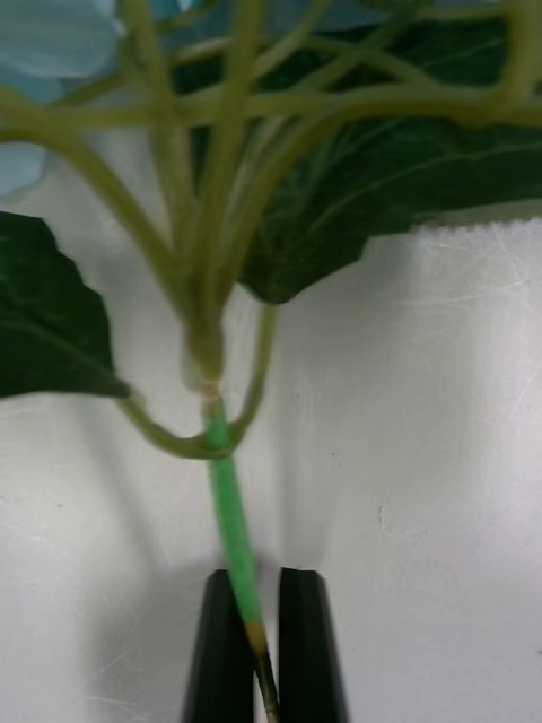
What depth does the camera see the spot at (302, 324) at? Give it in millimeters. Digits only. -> 96
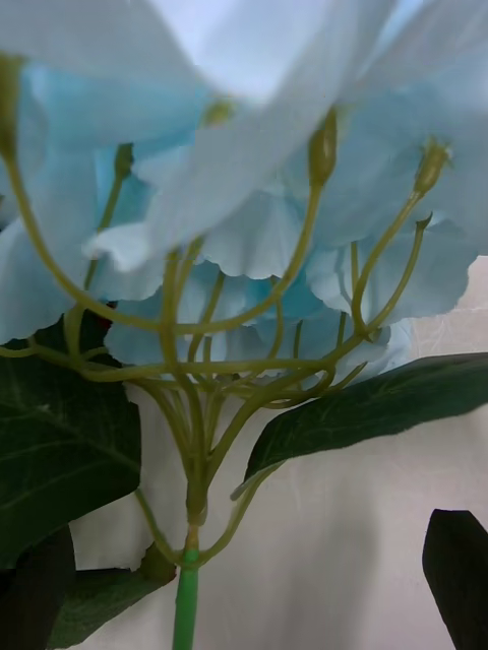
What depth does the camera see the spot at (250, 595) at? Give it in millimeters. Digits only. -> 126
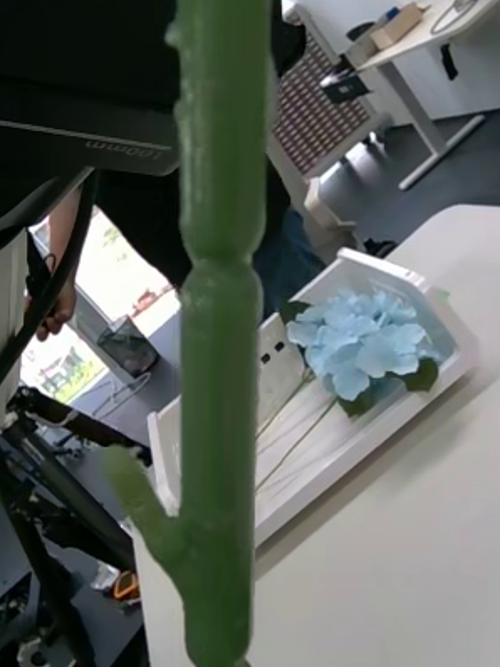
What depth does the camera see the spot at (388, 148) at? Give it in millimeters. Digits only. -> 4432
